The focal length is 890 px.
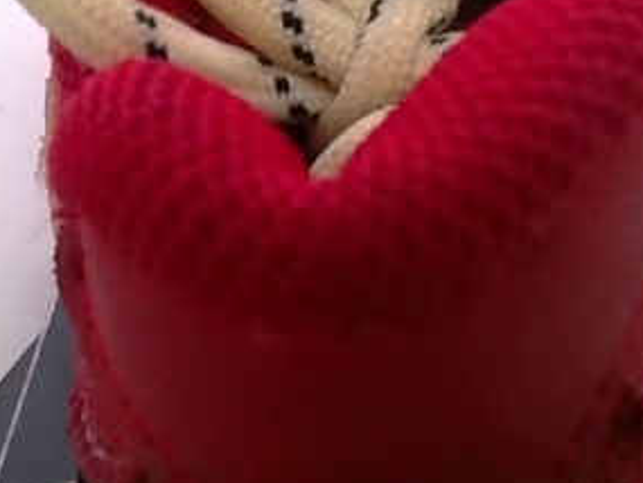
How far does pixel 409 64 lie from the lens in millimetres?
69

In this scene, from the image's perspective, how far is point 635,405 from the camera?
0.195 feet

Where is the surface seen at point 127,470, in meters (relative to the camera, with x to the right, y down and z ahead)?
(-0.013, 0.016, 0.059)

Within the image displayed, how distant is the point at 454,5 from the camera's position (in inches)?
2.85

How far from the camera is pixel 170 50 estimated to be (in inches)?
2.45

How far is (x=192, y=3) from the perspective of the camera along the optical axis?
0.07 metres

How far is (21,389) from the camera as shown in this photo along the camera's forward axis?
0.236ft

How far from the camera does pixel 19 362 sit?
0.08 m

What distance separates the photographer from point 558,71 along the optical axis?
0.06 m

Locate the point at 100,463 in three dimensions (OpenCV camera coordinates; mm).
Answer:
(-16, 16, 61)

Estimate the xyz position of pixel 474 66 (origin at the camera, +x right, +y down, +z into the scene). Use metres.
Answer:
(0.010, -0.011, 0.057)

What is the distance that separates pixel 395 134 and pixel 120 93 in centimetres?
1.8

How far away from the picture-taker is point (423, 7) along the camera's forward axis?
0.07 metres
